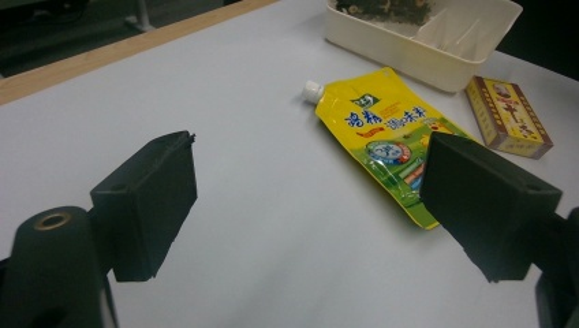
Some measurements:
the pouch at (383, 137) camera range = 30.2 cm
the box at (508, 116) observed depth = 33.6 cm
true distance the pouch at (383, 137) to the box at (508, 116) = 16.2 cm
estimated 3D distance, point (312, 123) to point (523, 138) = 22.6 cm
